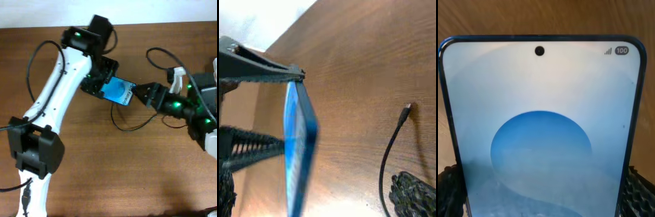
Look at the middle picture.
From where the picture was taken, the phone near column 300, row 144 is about 11.0 centimetres away.
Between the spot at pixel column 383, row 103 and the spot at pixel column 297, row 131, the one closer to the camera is the spot at pixel column 297, row 131.
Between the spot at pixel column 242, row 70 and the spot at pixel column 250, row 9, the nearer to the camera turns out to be the spot at pixel column 242, row 70.
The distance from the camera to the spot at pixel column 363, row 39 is 36.0 centimetres.
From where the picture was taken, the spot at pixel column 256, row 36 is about 82.1 centimetres away.
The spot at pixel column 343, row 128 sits 36.2 centimetres from the camera.
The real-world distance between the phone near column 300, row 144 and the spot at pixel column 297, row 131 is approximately 1.5 centimetres.
